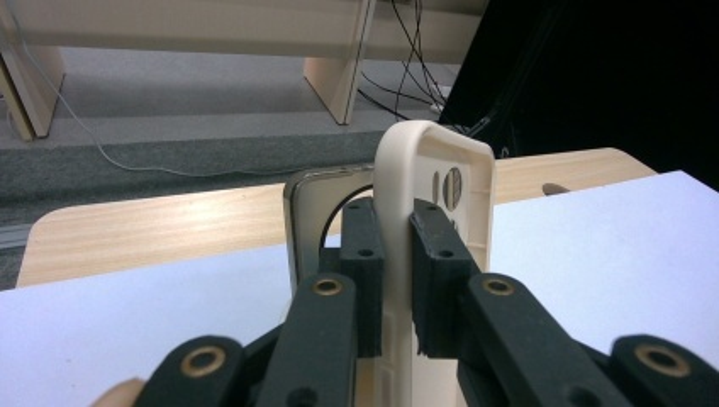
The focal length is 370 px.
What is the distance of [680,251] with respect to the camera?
0.401 m

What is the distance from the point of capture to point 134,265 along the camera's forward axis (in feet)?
0.928

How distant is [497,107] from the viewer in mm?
1445

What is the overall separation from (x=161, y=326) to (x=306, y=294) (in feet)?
0.677

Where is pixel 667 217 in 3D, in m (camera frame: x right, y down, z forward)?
(0.378, 0.017, 0.447)

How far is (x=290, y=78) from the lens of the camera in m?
2.124

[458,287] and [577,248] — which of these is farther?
[577,248]

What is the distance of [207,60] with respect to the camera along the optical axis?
6.939 ft

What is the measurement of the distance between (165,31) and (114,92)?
23.21 inches

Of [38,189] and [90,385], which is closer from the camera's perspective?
[90,385]

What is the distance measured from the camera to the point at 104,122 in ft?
4.902

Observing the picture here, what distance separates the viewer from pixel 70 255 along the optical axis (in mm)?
278

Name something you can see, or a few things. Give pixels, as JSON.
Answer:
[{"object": "case", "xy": [441, 170]}]

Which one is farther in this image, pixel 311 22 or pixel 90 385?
pixel 311 22

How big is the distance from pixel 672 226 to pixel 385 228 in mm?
499

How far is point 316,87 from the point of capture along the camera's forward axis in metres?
2.006

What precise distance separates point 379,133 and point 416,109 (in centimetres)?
39.8

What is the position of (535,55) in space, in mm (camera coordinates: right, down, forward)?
(614, -520, 1278)
